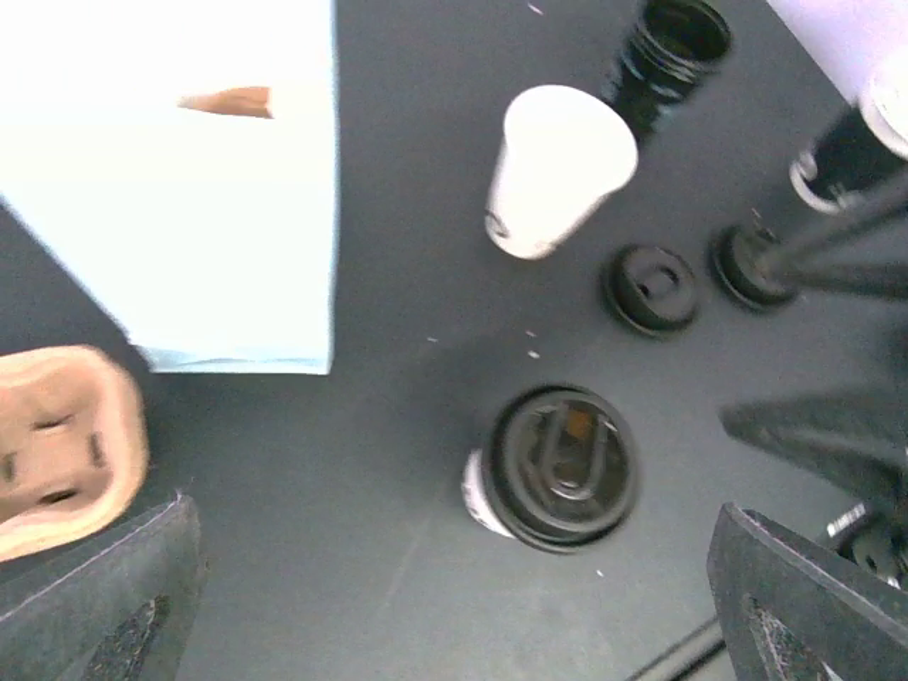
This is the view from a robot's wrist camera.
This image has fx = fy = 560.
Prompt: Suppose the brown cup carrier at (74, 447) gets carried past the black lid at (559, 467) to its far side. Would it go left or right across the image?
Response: right

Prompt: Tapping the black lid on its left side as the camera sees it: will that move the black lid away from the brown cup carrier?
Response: yes

